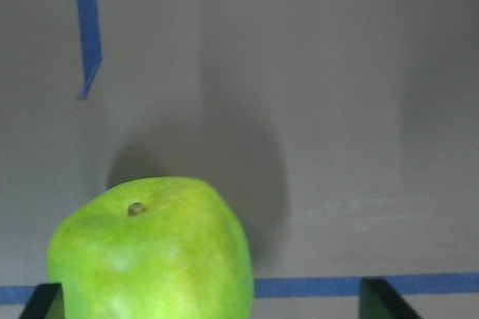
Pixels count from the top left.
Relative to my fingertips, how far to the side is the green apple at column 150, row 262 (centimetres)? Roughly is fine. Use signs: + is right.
-2
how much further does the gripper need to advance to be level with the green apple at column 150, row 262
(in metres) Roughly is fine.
0.02
